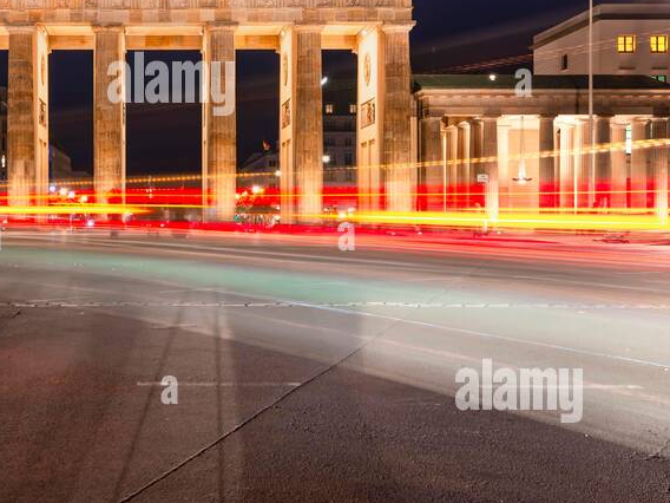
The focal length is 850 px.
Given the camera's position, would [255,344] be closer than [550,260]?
Yes

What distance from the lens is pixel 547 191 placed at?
59.5m

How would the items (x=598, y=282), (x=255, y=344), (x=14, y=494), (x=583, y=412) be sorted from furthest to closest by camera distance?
(x=598, y=282) > (x=255, y=344) > (x=583, y=412) > (x=14, y=494)

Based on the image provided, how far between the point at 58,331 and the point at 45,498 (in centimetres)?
648

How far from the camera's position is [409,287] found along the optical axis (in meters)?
18.0

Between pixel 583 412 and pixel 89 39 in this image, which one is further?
pixel 89 39

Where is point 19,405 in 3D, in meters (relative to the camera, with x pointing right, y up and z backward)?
(-2.85, -1.41, -7.55)

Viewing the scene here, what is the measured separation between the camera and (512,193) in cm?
6083

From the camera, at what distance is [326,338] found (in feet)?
38.1

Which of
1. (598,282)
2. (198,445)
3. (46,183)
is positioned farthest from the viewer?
(46,183)

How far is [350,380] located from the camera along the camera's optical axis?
912 centimetres

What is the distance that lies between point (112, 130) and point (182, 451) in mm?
48953

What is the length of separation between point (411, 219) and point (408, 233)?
1274 mm

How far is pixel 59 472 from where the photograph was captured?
19.2 ft

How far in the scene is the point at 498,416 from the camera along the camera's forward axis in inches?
314

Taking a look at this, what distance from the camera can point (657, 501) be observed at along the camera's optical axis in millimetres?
6030

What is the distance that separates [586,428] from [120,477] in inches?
155

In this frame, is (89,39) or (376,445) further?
(89,39)

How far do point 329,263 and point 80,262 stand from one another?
22.6 ft

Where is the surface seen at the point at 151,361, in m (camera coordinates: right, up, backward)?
(-2.09, -1.25, -9.68)

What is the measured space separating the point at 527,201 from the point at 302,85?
17320 millimetres

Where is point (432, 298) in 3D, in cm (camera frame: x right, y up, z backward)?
(167, -79, -1622)

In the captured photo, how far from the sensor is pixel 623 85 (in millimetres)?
60385
